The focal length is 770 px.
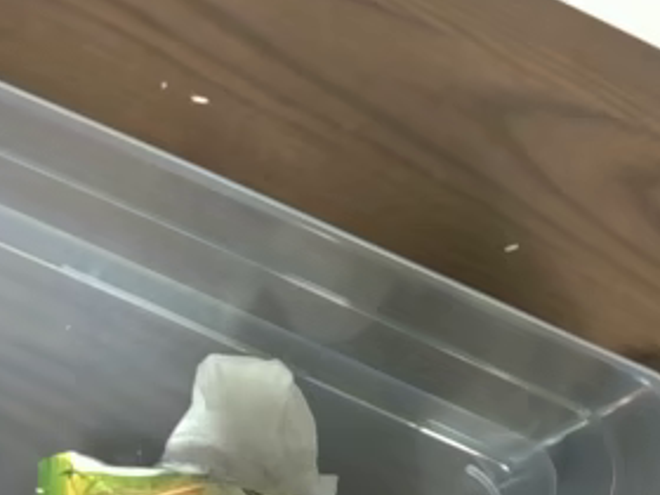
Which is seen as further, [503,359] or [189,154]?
[189,154]

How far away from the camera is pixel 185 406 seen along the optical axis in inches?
11.85

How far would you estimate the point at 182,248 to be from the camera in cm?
27.3

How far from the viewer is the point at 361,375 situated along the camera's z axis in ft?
1.01

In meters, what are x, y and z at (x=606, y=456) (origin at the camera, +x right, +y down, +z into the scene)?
(0.092, 0.069, 0.245)

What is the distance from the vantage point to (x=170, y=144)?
14.26 inches

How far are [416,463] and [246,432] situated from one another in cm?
7.7

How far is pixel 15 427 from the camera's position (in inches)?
11.33

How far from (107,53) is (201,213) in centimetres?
17.2

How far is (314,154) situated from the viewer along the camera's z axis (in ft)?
1.22

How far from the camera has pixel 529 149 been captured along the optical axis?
394 millimetres

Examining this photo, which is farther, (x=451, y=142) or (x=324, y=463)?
(x=451, y=142)

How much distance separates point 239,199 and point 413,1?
244 mm

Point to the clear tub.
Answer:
(614,434)

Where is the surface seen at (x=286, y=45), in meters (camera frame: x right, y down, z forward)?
(-0.021, -0.101, 0.402)

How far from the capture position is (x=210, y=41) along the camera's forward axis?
0.40 m

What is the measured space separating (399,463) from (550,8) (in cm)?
28.8

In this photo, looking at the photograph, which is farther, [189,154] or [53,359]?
[189,154]
